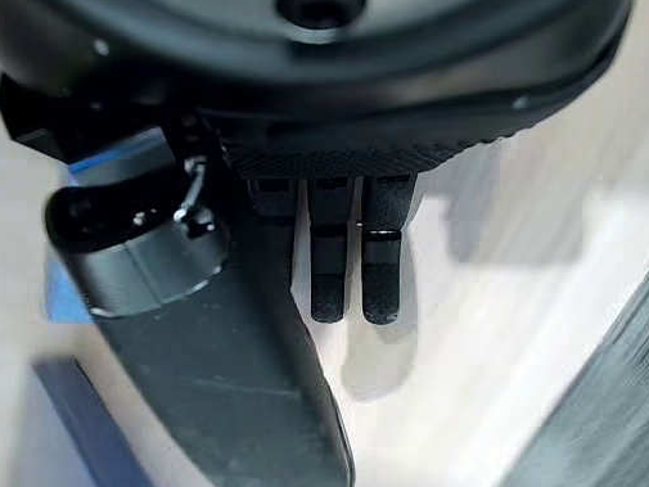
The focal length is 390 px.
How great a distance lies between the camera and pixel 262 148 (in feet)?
0.219

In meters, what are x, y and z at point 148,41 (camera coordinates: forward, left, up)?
(0.046, 0.021, 0.023)

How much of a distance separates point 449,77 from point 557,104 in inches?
0.87

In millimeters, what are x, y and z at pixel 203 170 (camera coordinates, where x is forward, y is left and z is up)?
(53, 16, 10)

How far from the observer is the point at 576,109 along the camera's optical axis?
10.2 centimetres

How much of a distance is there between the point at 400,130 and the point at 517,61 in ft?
0.053

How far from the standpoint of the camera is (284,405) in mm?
62

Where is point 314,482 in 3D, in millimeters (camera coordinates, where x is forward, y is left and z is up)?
(73, 2, -47)

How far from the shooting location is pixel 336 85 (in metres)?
0.054

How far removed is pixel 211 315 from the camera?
5.3 centimetres

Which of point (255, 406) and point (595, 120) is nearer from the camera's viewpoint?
point (255, 406)

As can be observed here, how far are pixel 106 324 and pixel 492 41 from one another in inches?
2.37

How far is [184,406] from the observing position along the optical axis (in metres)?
0.058

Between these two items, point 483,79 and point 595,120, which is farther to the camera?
point 595,120

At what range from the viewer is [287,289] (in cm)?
6.4

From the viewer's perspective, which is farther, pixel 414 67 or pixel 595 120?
pixel 595 120

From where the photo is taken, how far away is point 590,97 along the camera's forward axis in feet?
0.328

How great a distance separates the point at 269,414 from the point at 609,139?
0.102m

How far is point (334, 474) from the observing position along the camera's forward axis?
75 millimetres

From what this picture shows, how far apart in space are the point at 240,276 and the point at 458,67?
0.039 metres
